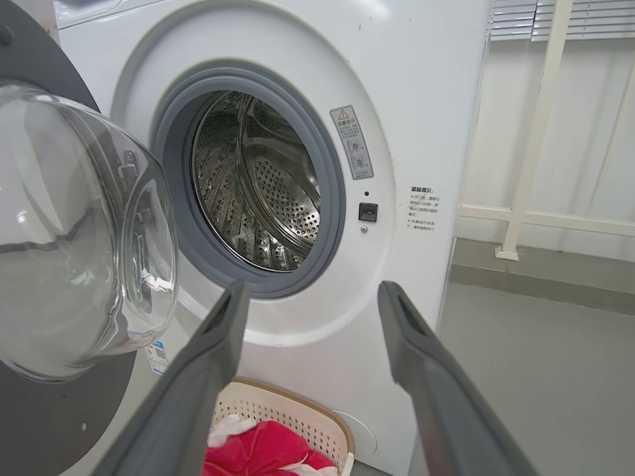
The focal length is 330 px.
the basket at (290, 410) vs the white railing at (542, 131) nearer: The basket
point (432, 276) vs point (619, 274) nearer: Point (432, 276)
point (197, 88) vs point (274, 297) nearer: Point (197, 88)
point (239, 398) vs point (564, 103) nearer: Point (239, 398)
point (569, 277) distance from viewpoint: 1049 mm
